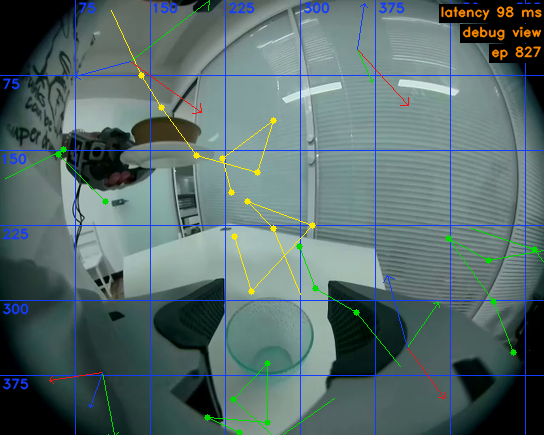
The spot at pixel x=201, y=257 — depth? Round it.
Roughly 40 cm from the viewpoint.
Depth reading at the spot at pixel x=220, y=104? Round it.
Roughly 79 cm from the viewpoint.
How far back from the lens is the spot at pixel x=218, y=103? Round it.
I'd say 81 cm.
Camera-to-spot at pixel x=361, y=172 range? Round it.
Depth: 45 cm.
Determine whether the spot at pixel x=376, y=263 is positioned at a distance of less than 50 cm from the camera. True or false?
true
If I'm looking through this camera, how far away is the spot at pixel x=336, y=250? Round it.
The spot at pixel x=336, y=250 sits about 41 cm away.
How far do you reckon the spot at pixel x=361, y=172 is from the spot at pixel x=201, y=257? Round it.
Around 69 cm.
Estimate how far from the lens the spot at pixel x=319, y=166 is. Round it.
Approximately 55 cm.
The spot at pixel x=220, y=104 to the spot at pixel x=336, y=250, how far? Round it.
Close to 127 cm.
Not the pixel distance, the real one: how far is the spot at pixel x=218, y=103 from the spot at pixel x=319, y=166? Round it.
~100 cm
